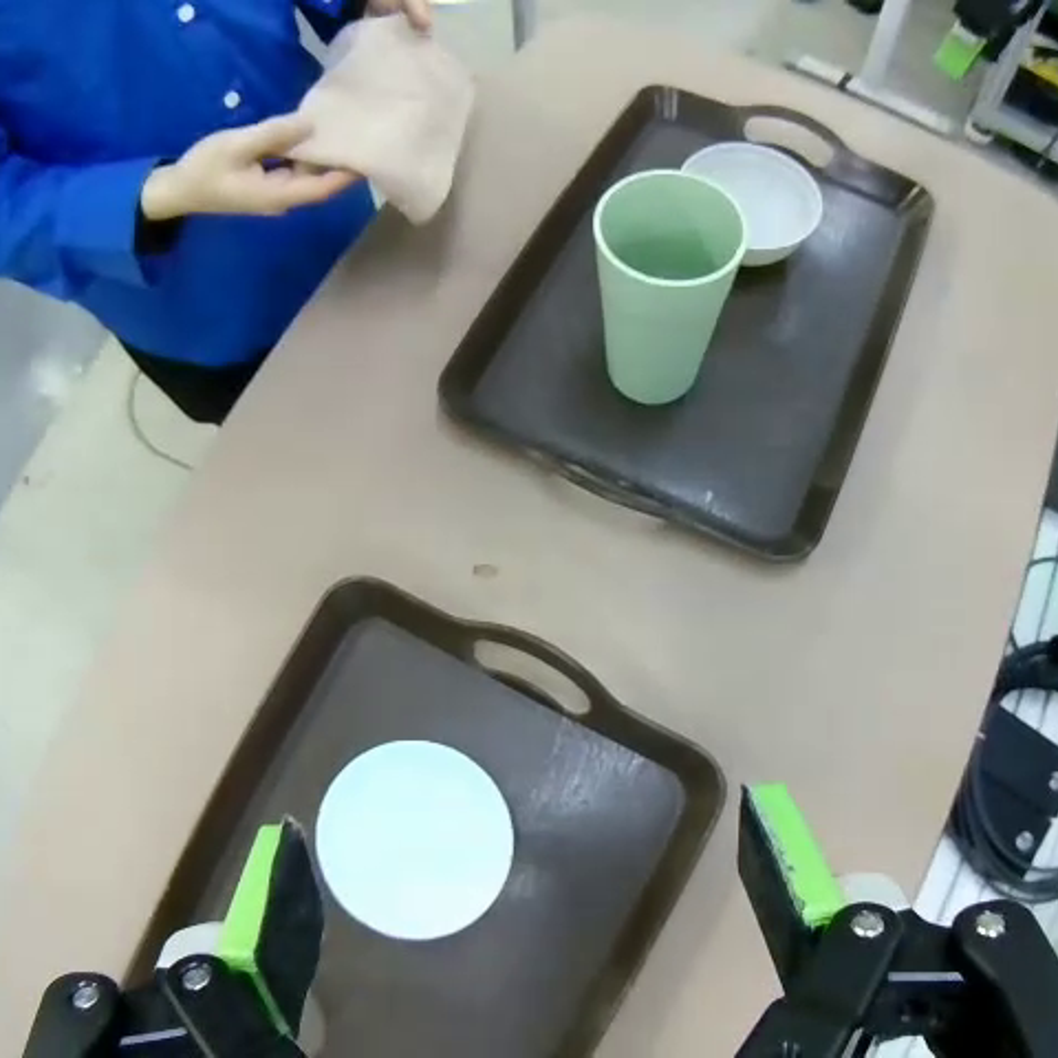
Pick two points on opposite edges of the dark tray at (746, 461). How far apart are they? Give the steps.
True size: about 28.5 cm
Edges: (529, 241), (880, 372)
Size in the image = sqrt((880 - 529)^2 + (372 - 241)^2) = 375 px
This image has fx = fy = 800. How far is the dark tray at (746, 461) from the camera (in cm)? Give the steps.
Depth = focal length * true size / size in the image = 800 * 28.5 / 375 = 60.8 cm
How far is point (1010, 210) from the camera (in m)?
0.652
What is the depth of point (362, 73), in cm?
47.2
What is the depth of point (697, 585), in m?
0.534
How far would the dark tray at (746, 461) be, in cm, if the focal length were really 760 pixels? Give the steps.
Depth = focal length * true size / size in the image = 760 * 28.5 / 375 = 57.8 cm
